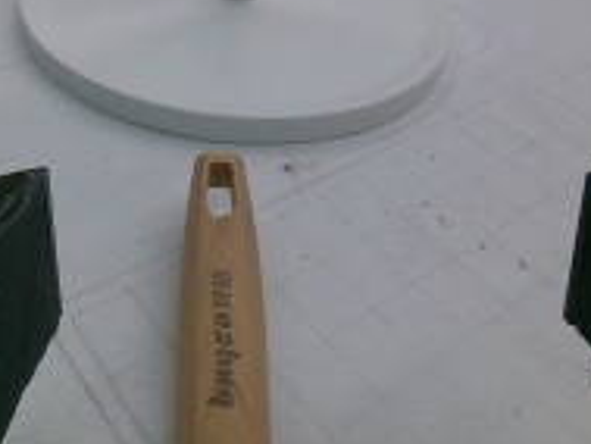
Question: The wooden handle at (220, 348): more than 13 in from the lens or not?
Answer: no

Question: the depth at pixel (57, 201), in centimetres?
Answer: Close to 23.0 cm.

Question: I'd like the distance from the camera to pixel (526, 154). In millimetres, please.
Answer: 284 mm.

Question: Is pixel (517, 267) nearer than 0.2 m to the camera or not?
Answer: no

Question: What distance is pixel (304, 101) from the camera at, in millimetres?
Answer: About 271 mm from the camera.

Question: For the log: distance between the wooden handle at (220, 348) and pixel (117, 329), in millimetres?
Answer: Somewhere around 41 mm.

